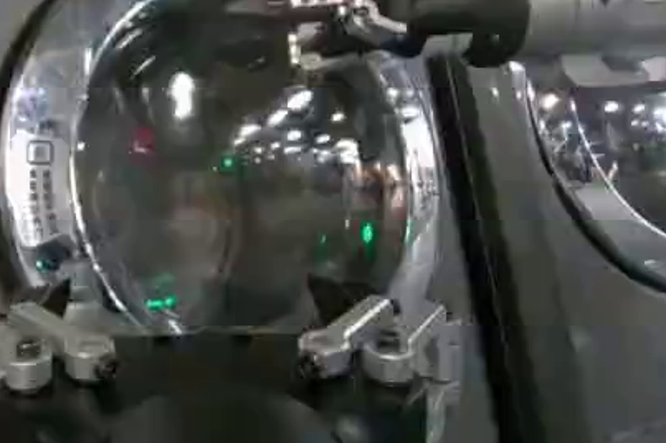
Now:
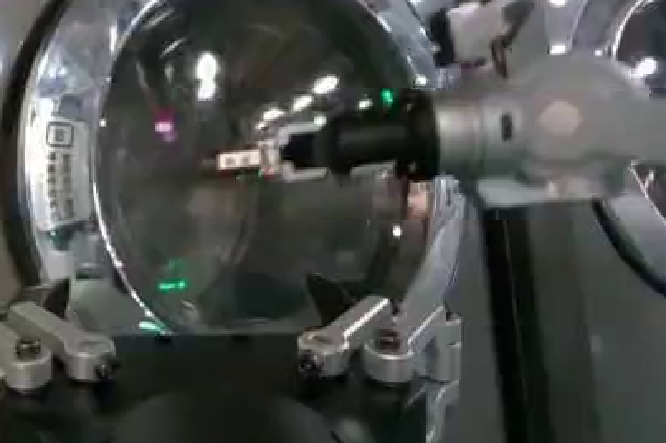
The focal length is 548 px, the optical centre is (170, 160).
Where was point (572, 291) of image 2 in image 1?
[551, 282]
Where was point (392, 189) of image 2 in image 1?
[366, 197]
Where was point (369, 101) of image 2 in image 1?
[341, 115]
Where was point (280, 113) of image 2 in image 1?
[256, 128]
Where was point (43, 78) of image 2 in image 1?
[20, 100]
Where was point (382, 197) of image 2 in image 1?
[357, 205]
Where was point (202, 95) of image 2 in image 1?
[179, 112]
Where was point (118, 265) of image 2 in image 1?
[105, 281]
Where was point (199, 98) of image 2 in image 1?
[176, 115]
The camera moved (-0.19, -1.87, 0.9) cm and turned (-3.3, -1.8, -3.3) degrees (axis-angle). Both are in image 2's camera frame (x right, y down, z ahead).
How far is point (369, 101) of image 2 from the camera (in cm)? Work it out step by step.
Match in image 1: (341, 115)
Lens distortion: small
With the camera's turn undone = (341, 115) rotated by (3.3, 1.8, 3.3) degrees = (364, 93)
Parallax in y = 93 − 101 = -8 px, too small to triangulate
Depth by eye ≈ 65.2 cm
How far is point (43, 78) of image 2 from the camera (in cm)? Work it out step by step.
Match in image 1: (20, 100)
Lens distortion: small
With the camera's turn undone = (20, 100) rotated by (3.3, 1.8, 3.3) degrees = (42, 60)
Parallax in y = 60 − 78 = -18 px
Pixels from centre = 60 − 160 = -100 px
Depth = (focal length × move down − pixels from centre × move ahead) / parallax = (548 × (-1.87) − (-100) × 0.9) / (-18) = (-1024.76 − (-90)) / (-18) = -934.76 / (-18) = 51.9 cm
